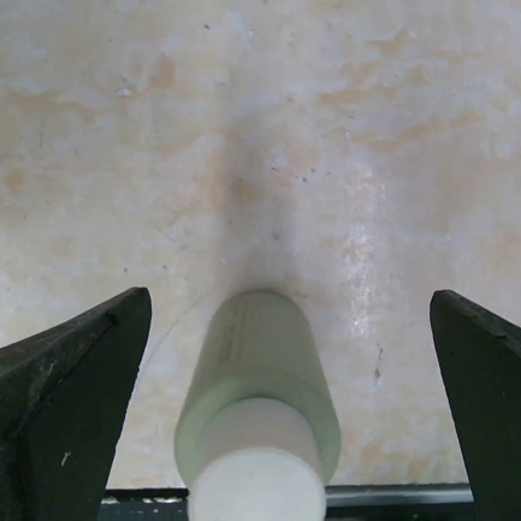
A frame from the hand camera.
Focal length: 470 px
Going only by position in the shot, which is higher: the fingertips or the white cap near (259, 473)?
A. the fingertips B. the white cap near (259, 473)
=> A
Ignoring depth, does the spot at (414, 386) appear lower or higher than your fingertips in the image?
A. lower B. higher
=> A
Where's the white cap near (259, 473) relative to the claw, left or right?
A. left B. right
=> A
